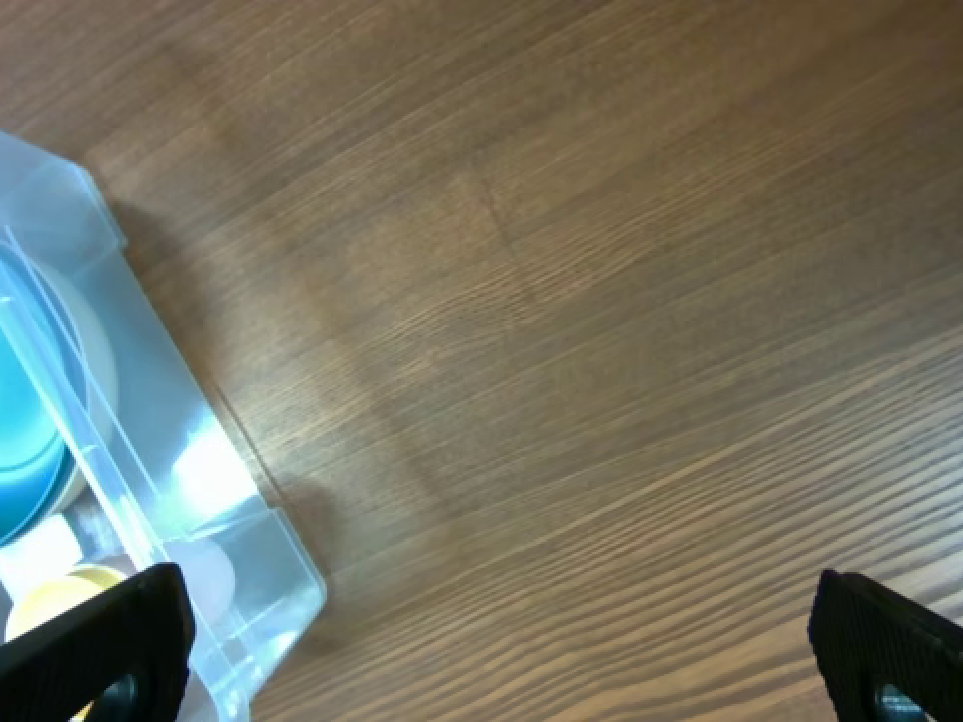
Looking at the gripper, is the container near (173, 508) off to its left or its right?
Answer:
Left.
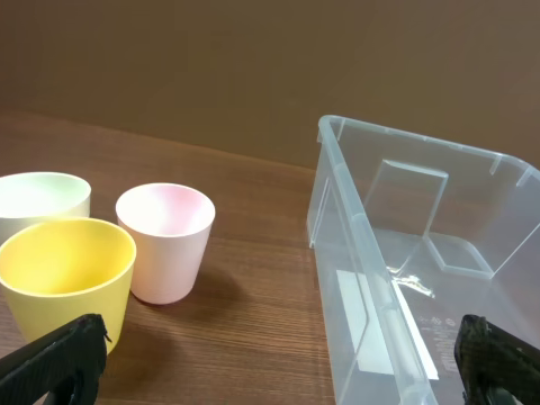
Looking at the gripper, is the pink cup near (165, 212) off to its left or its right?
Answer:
Left.
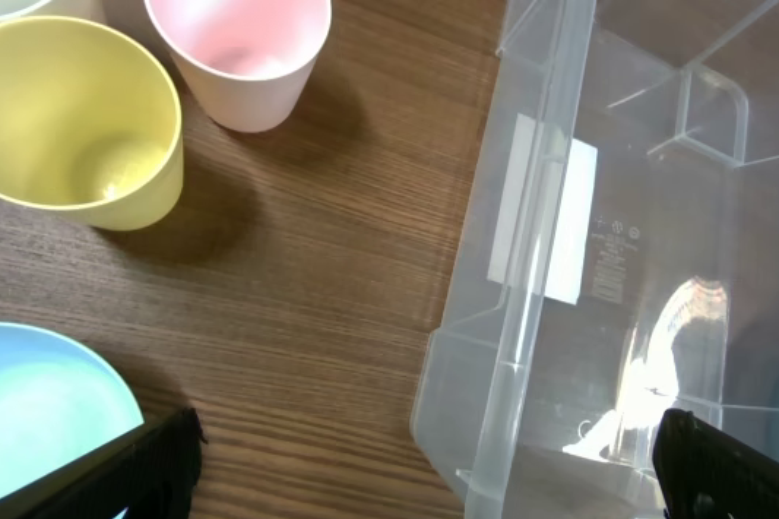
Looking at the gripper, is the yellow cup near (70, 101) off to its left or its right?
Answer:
Left.
